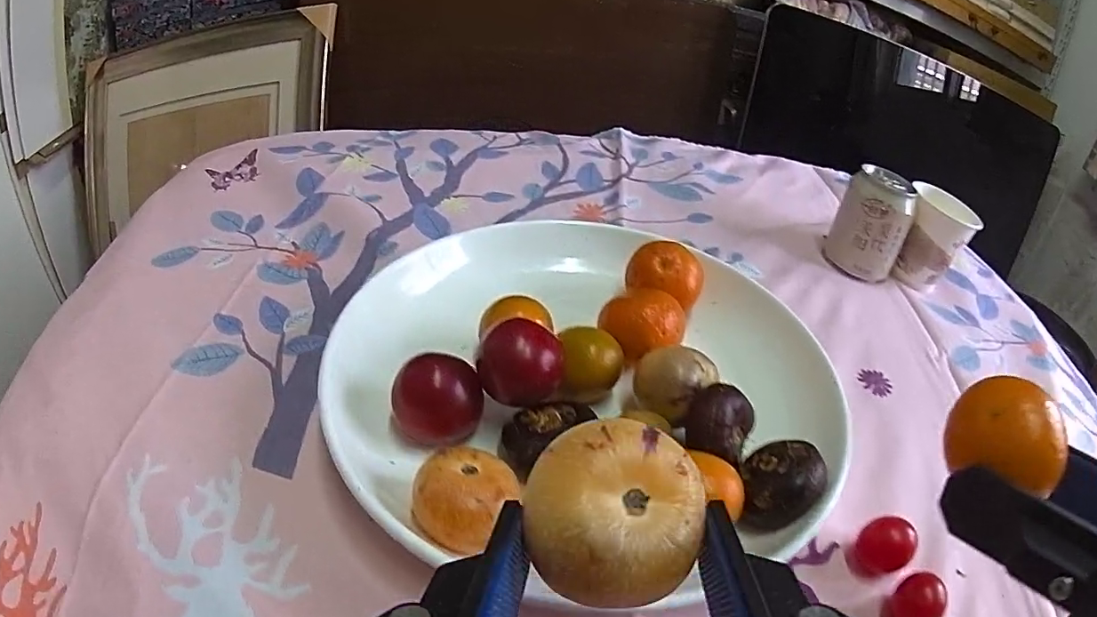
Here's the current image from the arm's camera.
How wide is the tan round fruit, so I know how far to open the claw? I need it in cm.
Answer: About 3.8 cm.
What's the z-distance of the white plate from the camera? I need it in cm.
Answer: About 31.5 cm.
